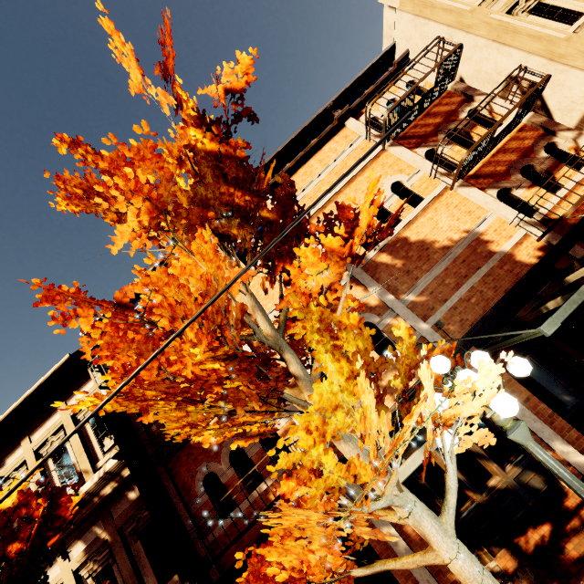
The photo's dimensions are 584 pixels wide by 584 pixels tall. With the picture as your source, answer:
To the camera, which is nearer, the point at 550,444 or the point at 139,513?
the point at 550,444

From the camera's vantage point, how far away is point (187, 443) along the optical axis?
8391 mm

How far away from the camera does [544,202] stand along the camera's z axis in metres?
8.02

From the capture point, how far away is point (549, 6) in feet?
29.2

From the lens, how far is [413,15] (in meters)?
10.8

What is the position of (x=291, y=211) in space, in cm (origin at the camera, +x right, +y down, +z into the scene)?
(-1, -142, 512)

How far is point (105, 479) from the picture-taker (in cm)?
815

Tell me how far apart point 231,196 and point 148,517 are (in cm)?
882

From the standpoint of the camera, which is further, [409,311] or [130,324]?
[409,311]

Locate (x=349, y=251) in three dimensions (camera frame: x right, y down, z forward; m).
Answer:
(0.83, -0.59, 4.23)

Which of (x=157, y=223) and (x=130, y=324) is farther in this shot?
(x=130, y=324)

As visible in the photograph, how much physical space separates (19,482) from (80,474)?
31.5 ft

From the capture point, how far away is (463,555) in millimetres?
3297

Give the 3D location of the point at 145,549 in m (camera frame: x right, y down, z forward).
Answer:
(-3.90, 6.86, 7.77)

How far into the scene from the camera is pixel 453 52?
28.9 feet

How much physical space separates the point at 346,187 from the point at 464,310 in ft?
17.3

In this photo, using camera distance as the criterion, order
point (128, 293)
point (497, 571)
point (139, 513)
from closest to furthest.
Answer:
point (128, 293), point (497, 571), point (139, 513)

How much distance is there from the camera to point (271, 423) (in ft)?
14.7

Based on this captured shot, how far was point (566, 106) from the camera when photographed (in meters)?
9.30

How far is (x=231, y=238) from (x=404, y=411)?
3.63 m

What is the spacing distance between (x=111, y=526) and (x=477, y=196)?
13772mm

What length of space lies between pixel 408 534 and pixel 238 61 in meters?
10.1

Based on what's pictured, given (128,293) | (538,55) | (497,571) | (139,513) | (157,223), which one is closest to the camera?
(157,223)
